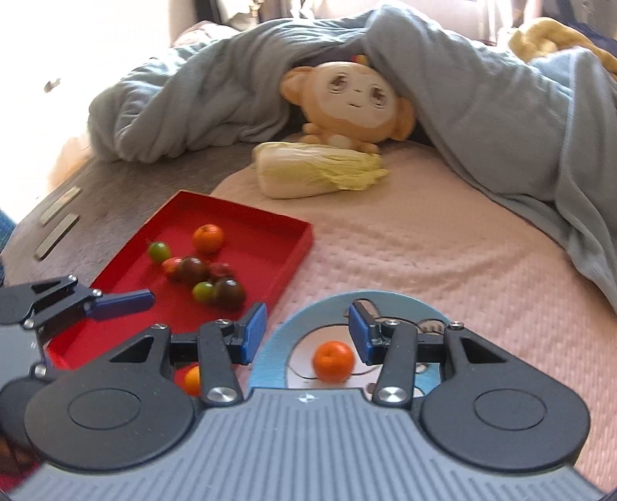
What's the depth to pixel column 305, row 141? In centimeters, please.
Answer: 44.3cm
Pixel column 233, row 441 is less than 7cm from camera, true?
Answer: Yes
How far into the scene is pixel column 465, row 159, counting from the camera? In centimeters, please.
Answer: 39.2cm
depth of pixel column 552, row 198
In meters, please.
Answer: 0.315m
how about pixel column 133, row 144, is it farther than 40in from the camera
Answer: No
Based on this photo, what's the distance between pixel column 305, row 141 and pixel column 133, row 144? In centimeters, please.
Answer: 38.6cm
